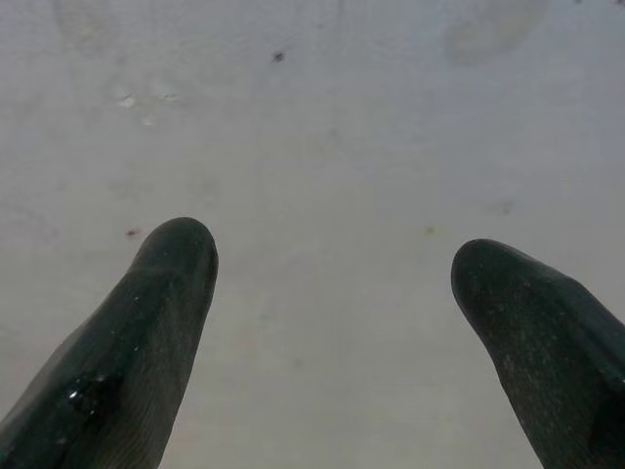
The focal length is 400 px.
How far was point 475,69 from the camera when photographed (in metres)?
0.328

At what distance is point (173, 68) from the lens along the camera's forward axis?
337 mm

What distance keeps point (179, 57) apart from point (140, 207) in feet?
0.522

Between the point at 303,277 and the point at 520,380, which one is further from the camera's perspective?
the point at 303,277

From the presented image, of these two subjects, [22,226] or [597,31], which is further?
[22,226]

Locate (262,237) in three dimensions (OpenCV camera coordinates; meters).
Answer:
(-0.056, 0.004, 0.421)

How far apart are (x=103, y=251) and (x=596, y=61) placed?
510mm

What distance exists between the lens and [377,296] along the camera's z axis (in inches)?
17.90

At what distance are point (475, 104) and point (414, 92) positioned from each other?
0.054 metres

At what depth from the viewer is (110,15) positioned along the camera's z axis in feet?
1.044

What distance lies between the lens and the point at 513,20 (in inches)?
12.17

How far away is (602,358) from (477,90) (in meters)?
0.326

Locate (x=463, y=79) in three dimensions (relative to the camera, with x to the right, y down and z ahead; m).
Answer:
(0.126, -0.131, 0.333)

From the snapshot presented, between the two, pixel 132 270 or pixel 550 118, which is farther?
pixel 550 118

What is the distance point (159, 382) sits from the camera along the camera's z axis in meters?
0.068

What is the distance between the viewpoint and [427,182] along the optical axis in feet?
1.253

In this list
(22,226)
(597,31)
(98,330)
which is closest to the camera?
(98,330)

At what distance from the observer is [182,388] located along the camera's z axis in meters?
0.081

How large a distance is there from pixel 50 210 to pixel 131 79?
7.07 inches

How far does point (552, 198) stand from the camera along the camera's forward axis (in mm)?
385

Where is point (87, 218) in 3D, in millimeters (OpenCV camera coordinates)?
(-243, -17, 420)

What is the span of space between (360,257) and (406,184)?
0.095m

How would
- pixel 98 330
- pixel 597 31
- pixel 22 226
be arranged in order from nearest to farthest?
pixel 98 330 → pixel 597 31 → pixel 22 226
